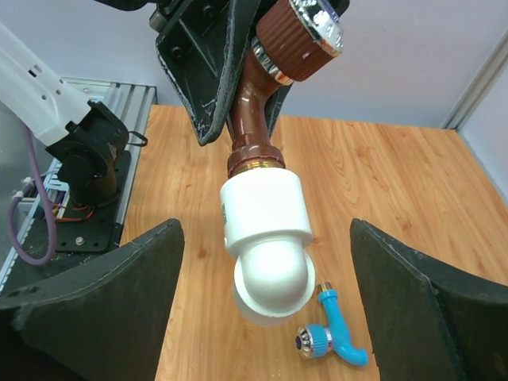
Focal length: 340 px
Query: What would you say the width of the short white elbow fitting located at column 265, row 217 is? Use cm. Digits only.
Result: 3.3
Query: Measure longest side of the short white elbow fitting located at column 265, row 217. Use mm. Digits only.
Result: 62
